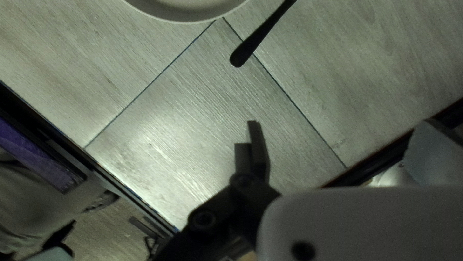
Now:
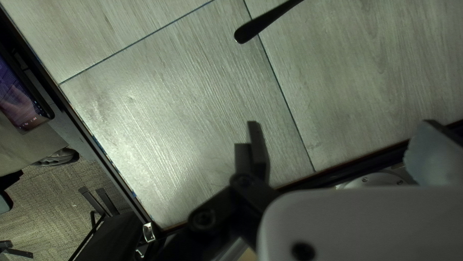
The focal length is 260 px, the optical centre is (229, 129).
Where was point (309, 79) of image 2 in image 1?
[316, 81]
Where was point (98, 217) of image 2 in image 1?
[152, 241]
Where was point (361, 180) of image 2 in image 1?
[397, 166]
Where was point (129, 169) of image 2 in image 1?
[165, 207]
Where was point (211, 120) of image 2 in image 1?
[230, 144]
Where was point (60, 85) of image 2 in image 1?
[85, 149]
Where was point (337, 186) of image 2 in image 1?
[374, 178]
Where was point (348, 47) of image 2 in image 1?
[347, 40]
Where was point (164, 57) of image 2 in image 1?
[170, 99]
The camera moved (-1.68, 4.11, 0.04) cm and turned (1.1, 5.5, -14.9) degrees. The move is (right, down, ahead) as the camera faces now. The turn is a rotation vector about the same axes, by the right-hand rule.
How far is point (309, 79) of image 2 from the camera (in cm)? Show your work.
Same point in image 1: (316, 81)
Lens distortion: small
With the camera's turn undone = (316, 81) rotated by (-1.1, -5.5, 14.9) degrees = (297, 107)
Disparity in y = 107 - 79 = 28 px
Pixels from centre = 107 - 129 = -22 px
Depth = (focal length * move down - pixels from centre * move ahead) / disparity = (260 * 4.11 - (-22) * 0.04) / 28 = (1068.6 - (-0.88)) / 28 = 1069.48 / 28 = 38.2 cm
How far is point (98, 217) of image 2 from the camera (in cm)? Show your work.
Same point in image 1: (152, 241)
Lens distortion: small
With the camera's turn undone = (152, 241) rotated by (-1.1, -5.5, 14.9) degrees = (95, 223)
Disparity in y = 223 - 217 = 6 px, too small to triangulate
Estimated depth: about 163.8 cm
